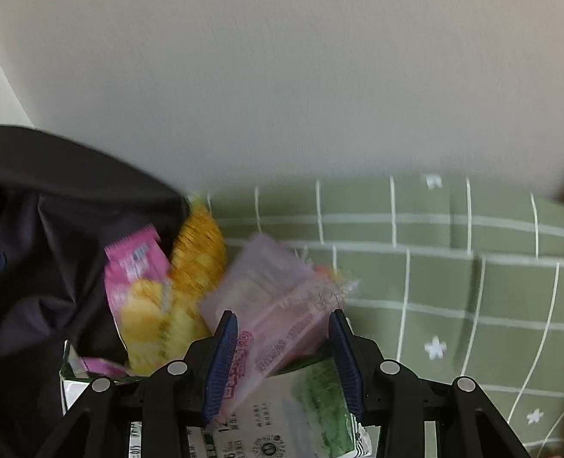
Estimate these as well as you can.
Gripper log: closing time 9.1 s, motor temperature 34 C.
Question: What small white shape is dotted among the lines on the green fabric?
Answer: flower

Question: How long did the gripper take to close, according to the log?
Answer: The gripper took 9.1 s to close.

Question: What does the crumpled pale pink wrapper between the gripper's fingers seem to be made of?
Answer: thin plastic film

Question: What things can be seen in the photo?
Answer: There are black gripper fingers, some pink and yellow wrappers, a green and white printed item, dark fabric, a green sheet with white lines and a pale wall.

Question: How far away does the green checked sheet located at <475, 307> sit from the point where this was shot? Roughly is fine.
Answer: 116mm

